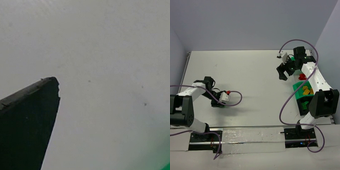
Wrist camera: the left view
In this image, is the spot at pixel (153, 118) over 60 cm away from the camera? no
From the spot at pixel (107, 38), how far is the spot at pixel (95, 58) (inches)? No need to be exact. 1 in
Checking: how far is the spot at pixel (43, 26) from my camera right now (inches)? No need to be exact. 13 in
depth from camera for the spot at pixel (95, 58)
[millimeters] 318 mm
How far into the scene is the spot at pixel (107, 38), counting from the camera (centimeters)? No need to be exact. 31 cm
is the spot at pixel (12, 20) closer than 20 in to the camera yes
